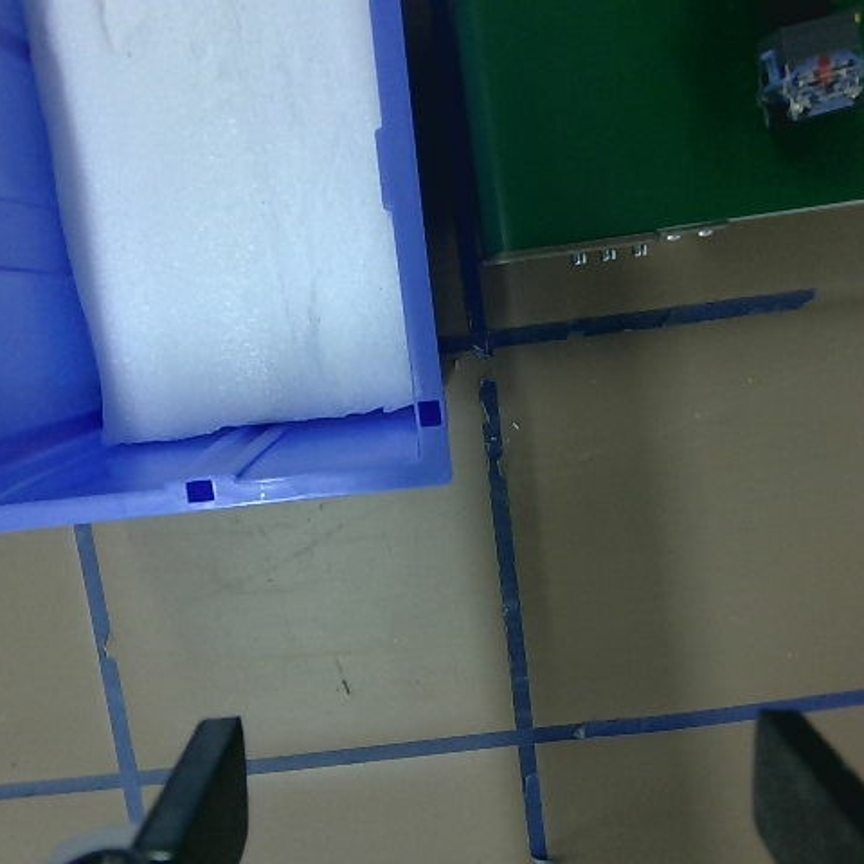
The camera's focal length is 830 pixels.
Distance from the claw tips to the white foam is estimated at 0.332 metres.
